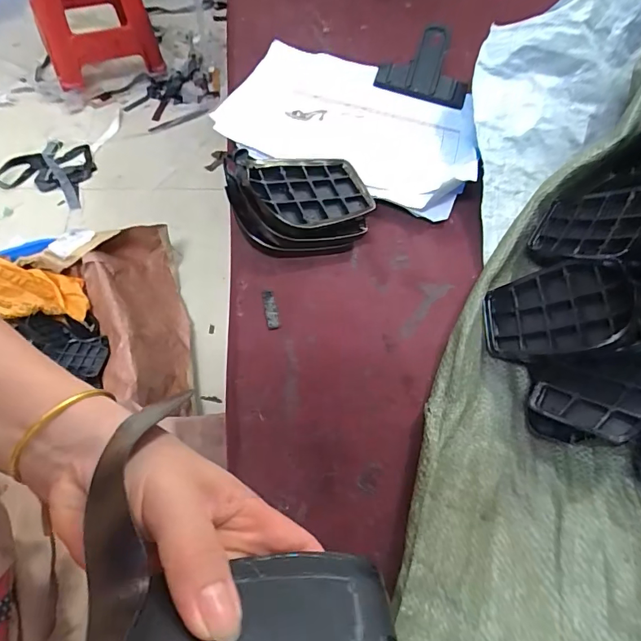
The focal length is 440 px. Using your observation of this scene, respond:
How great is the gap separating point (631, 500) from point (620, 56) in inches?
20.20

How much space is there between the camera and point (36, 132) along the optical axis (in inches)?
55.88

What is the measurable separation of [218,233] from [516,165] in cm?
91.6

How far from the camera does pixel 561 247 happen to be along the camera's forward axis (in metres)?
0.401

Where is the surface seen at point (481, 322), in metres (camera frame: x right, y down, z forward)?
(0.145, 0.002, 0.396)

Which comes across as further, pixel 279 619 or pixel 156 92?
pixel 156 92

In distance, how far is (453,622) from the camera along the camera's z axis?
0.910 feet

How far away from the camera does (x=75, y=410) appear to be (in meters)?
0.221

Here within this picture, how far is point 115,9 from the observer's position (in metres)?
1.564

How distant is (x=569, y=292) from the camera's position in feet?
1.163

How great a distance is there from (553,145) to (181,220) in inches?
41.89

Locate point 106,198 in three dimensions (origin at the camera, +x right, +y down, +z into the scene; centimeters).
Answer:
(-64.8, -36.9, 133.0)

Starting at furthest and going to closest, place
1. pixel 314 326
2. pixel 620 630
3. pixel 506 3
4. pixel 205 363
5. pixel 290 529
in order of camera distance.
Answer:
1. pixel 205 363
2. pixel 506 3
3. pixel 314 326
4. pixel 620 630
5. pixel 290 529

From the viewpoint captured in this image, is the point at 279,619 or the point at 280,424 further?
the point at 280,424

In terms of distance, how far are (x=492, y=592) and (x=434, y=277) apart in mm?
268

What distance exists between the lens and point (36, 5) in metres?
1.423

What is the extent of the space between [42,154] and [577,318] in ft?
5.128

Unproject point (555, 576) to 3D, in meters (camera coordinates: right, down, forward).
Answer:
(0.164, 0.179, 0.307)

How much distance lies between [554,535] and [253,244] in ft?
1.133

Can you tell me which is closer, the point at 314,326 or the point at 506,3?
the point at 314,326

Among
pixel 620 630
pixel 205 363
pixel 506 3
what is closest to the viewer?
pixel 620 630

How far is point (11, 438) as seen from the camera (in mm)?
216

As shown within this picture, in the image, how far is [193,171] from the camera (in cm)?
137.2
